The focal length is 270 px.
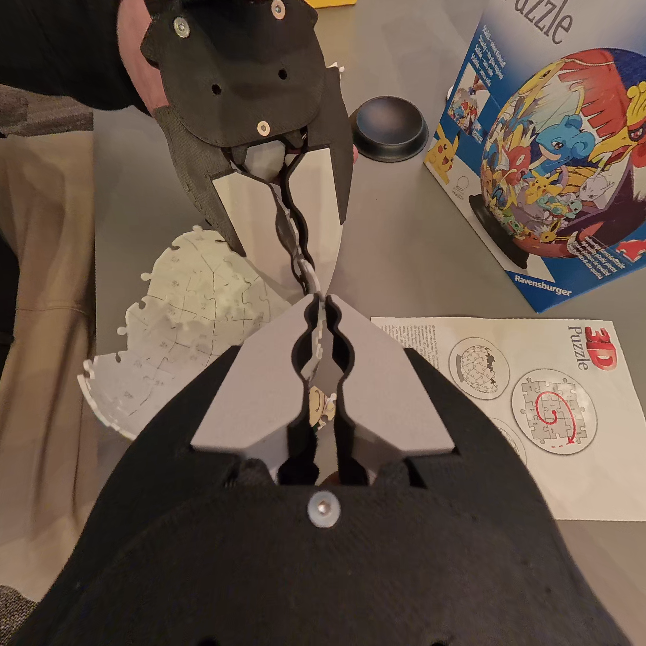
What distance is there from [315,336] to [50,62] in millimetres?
239

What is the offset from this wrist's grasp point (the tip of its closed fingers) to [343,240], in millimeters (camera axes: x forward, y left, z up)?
(109, -19, 65)

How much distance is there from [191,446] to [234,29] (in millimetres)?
160

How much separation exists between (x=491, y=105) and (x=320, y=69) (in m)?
0.151

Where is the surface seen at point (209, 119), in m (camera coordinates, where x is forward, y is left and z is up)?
(0.123, 0.051, 0.092)

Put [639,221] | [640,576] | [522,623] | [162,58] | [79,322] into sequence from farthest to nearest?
[79,322] → [640,576] → [639,221] → [162,58] → [522,623]

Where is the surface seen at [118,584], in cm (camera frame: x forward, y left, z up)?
(4.1, 3.1, -3.9)

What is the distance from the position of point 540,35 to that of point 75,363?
42.7 centimetres

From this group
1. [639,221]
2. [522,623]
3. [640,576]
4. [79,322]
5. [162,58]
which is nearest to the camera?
[522,623]

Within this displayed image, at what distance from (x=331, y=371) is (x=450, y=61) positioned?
41.3 cm

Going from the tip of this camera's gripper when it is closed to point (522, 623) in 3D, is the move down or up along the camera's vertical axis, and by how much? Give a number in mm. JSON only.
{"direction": "down", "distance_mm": 57}

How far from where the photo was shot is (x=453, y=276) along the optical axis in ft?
0.818

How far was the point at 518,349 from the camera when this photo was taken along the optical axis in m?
0.228

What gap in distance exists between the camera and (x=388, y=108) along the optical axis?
297mm

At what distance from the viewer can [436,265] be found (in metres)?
0.253

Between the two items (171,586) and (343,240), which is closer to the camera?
(171,586)

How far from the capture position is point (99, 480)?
7.74 inches

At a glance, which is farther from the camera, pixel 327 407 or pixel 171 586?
pixel 327 407

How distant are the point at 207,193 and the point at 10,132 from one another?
1.910 meters

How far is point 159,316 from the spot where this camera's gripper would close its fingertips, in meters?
0.126

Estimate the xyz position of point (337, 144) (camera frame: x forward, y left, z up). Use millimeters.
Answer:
(145, -8, 96)

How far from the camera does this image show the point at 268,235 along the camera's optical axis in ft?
0.501

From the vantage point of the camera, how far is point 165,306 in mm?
197

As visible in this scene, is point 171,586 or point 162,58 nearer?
point 171,586

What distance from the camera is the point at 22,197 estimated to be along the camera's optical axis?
0.277 meters

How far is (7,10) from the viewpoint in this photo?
0.490 feet

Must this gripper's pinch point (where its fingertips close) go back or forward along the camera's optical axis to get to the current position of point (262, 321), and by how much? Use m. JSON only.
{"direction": "forward", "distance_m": 0.061}
